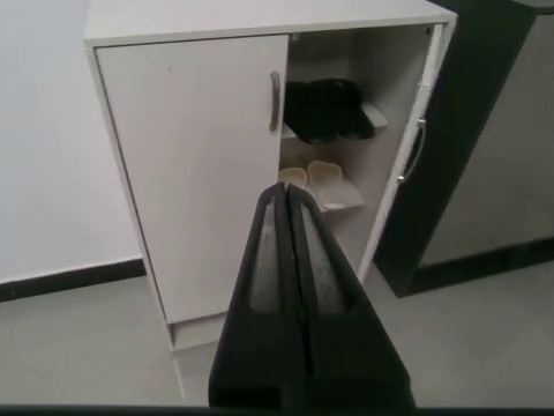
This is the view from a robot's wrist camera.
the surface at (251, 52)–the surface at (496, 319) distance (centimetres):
111.7
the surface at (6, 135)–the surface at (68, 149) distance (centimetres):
12.1
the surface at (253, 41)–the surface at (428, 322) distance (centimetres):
98.6
